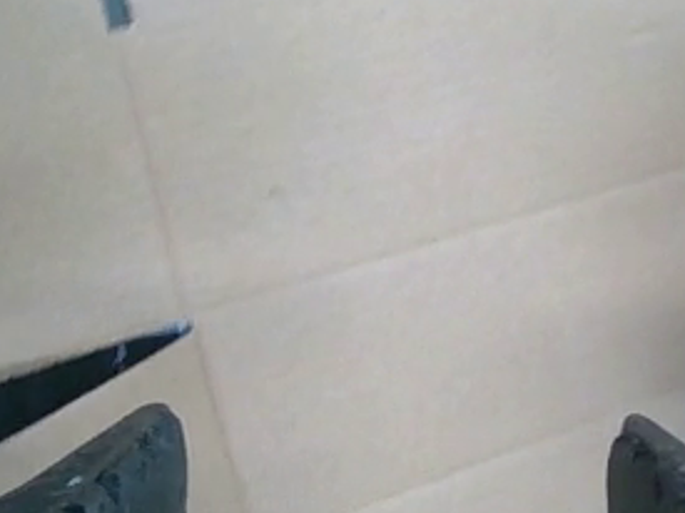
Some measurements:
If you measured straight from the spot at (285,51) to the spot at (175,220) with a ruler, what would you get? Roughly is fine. 0.04 metres
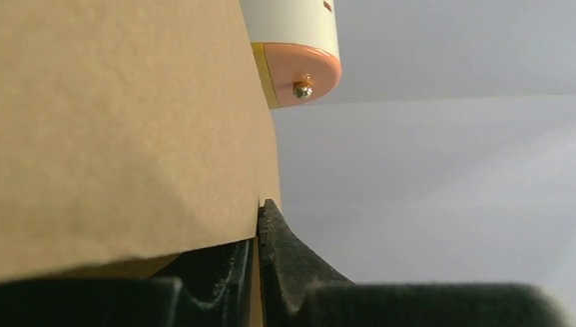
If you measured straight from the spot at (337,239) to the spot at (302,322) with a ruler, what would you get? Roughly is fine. 0.82 metres
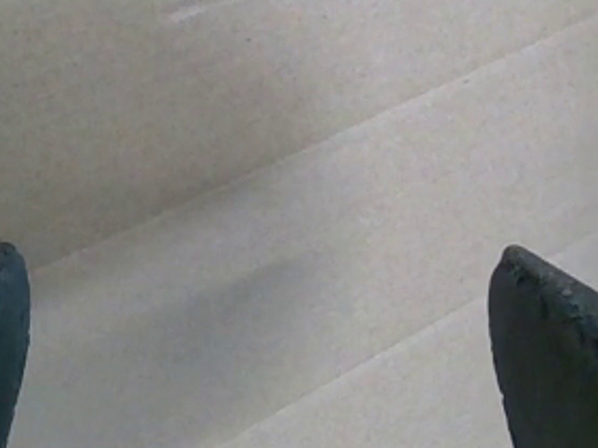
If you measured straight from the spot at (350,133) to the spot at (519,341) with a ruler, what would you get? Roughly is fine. 0.06 metres
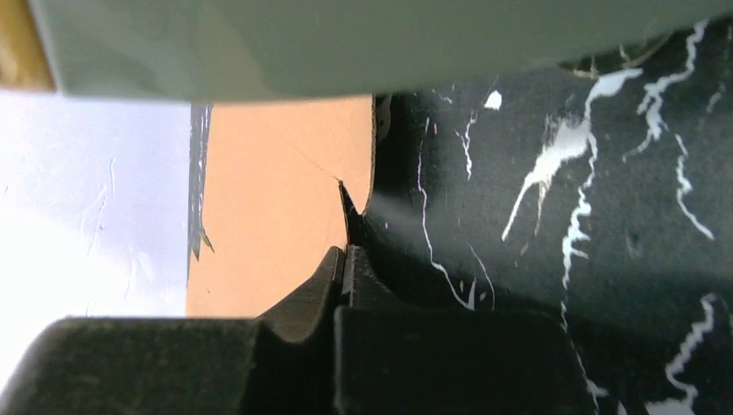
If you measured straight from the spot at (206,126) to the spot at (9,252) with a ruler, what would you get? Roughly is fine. 0.36 metres
